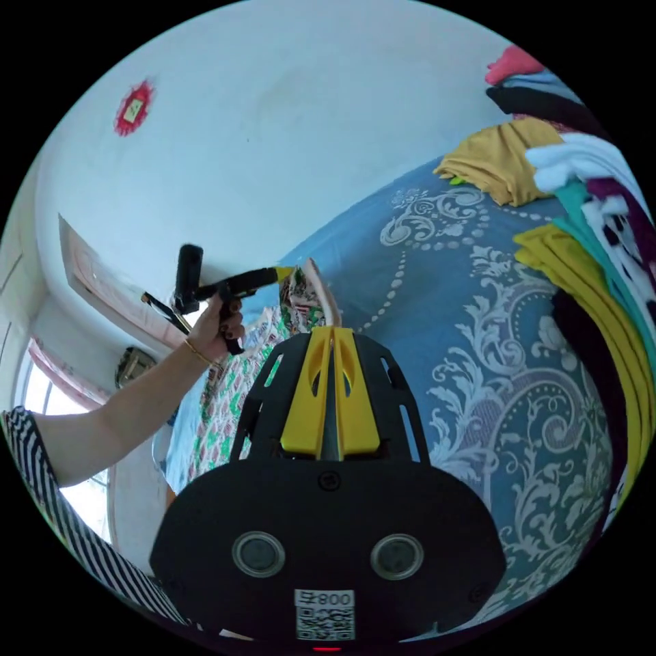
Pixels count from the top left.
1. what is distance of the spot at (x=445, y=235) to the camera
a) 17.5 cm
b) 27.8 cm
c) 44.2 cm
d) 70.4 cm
b) 27.8 cm
